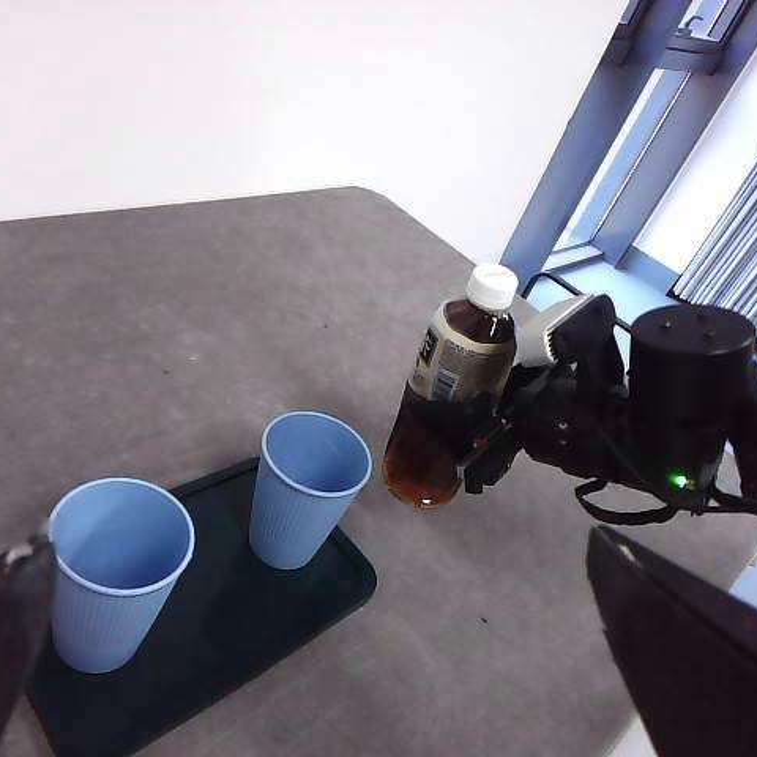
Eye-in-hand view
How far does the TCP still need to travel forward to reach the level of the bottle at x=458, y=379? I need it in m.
It's 0.387 metres.
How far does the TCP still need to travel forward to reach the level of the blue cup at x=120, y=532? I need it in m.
It's 0.295 metres.
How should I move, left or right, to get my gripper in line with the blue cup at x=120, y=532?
Pretty sure it's left.
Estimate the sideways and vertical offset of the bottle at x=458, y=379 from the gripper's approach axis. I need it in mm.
Aligning the claw with the bottle at x=458, y=379 in the tool frame takes 97 millimetres right and 113 millimetres down.
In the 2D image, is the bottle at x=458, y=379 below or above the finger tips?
The bottle at x=458, y=379 appears above the finger tips in the 2D image.
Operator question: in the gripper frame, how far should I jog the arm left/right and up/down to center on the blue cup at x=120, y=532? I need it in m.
It's 0.132 metres left and 0.184 metres down in the gripper's frame.
